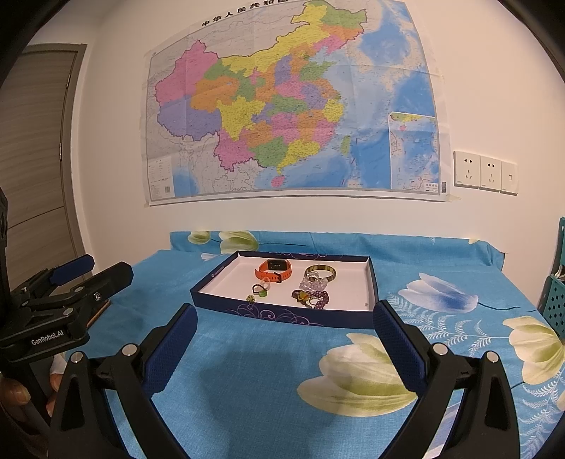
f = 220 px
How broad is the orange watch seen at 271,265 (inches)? 2.8 in
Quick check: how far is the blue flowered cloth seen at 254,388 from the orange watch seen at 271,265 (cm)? 27.9 cm
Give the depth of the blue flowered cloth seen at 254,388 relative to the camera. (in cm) 19.4 cm
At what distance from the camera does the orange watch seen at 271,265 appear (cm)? 45.1 cm
